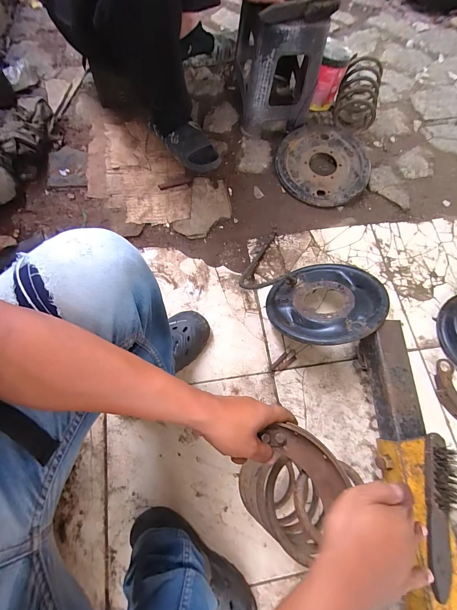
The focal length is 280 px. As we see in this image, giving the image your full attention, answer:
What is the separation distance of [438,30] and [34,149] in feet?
5.41

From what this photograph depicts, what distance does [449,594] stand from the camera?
1.409ft

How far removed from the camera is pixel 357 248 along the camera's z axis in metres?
0.85

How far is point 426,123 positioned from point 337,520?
1310 mm

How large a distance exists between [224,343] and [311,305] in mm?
265

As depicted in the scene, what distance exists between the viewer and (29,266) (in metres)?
0.28

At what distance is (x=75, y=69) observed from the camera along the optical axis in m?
0.98

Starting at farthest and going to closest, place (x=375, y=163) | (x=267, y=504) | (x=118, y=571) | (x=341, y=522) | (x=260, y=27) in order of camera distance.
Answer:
(x=375, y=163) → (x=260, y=27) → (x=118, y=571) → (x=267, y=504) → (x=341, y=522)

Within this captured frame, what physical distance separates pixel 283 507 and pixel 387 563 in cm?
40.5

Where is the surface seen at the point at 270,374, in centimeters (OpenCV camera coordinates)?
(10.6, 17.4, 71.1)

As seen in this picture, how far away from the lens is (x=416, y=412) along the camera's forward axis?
540mm

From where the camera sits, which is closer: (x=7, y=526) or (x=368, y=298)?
(x=7, y=526)

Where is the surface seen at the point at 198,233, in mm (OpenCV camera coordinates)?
(-89, -210, 838)

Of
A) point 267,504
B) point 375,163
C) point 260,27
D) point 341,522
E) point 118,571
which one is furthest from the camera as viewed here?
point 375,163

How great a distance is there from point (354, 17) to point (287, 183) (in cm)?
102.9

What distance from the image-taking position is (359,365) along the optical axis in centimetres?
67.5

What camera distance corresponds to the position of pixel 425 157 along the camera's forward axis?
97.6cm

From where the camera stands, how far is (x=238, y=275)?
0.81 m

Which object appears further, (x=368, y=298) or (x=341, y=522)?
(x=368, y=298)

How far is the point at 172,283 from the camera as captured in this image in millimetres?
788

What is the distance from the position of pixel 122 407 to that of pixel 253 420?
144mm

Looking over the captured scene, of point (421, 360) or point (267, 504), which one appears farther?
point (421, 360)

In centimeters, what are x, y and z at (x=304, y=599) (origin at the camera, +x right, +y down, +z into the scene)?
(6.1, 23.5, 22.7)
